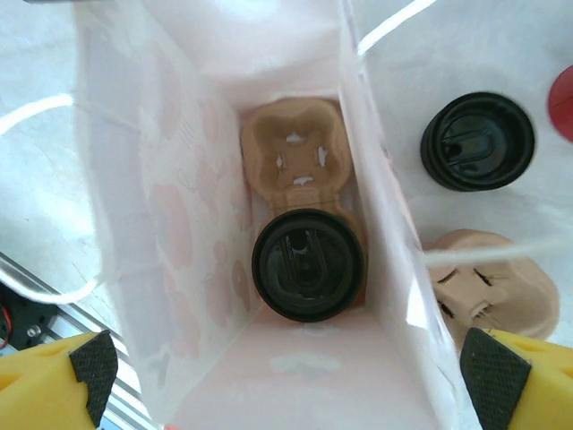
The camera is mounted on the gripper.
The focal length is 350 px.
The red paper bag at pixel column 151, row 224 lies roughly 12.5 cm from the fingertips.
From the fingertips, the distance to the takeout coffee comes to 17.8 cm.
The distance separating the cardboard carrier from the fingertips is 31.6 cm.
